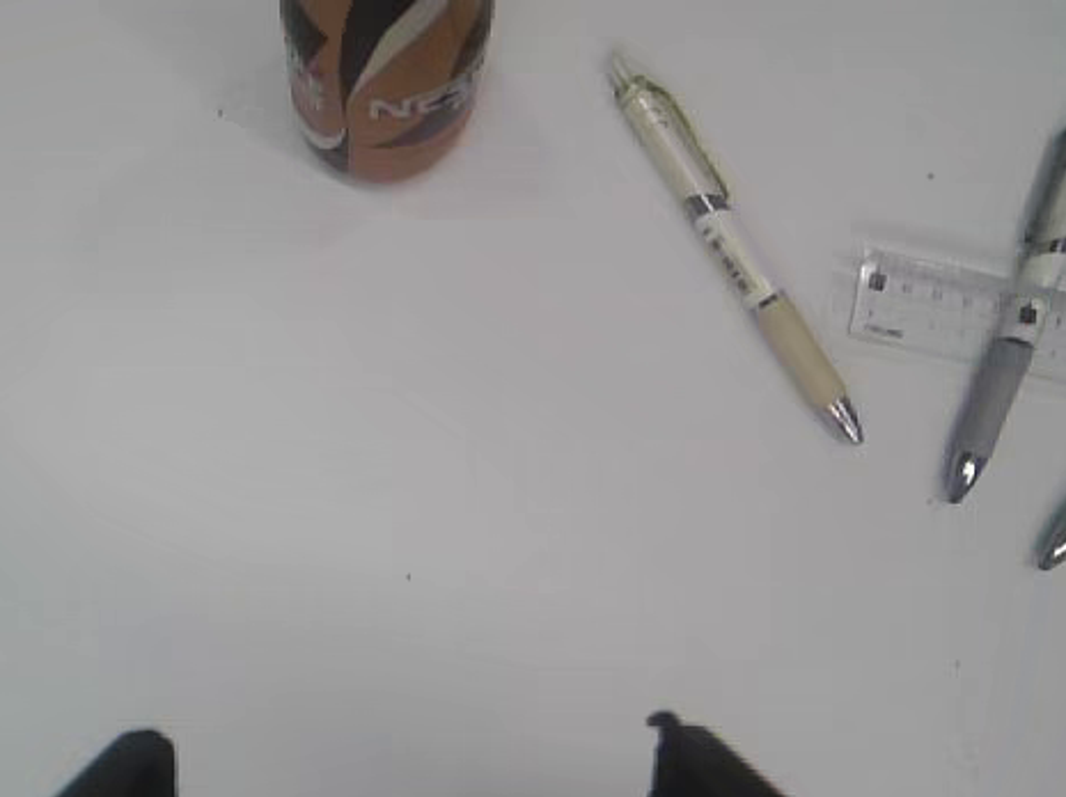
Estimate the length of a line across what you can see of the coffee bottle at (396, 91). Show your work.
True size ≈ 5.1 cm
Endpoints: (292, 91), (475, 91)
Size in pixels = 475 - 292 = 183 px
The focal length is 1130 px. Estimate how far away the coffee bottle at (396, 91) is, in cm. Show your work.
Depth = focal length · true size / size in pixels = 1130 · 5.1 / 183 = 31.5 cm
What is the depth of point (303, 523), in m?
0.360
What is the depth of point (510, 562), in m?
0.363
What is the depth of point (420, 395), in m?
0.364
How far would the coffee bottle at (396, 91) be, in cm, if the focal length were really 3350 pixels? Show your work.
Depth = focal length · true size / size in pixels = 3350 · 5.1 / 183 = 93.4 cm
